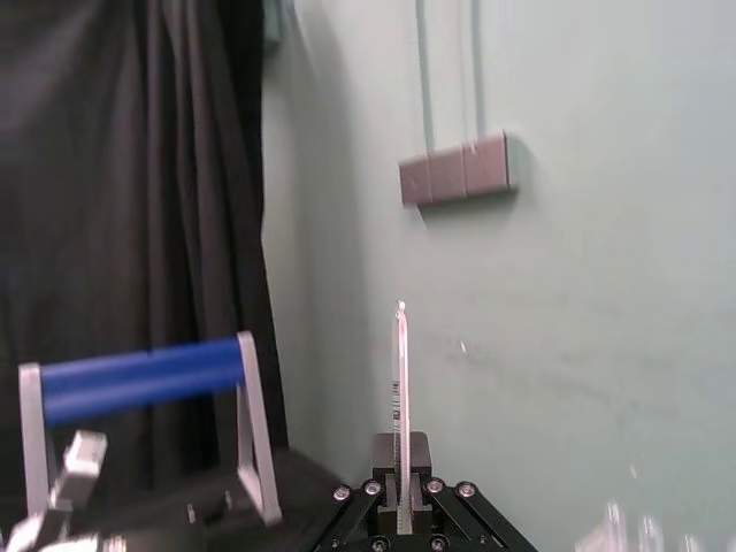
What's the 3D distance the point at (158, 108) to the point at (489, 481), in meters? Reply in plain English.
~1.15 m

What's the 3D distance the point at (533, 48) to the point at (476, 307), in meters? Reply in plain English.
~0.44 m

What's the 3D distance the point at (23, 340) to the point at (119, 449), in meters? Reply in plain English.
~0.36 m

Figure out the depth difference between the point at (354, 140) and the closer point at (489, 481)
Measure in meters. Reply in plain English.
It's 0.23 m deeper.

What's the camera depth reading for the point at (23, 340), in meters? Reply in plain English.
Depth: 1.13 m.

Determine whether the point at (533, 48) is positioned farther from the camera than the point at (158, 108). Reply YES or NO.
NO

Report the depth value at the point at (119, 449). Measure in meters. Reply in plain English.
Somewhere near 1.15 m.

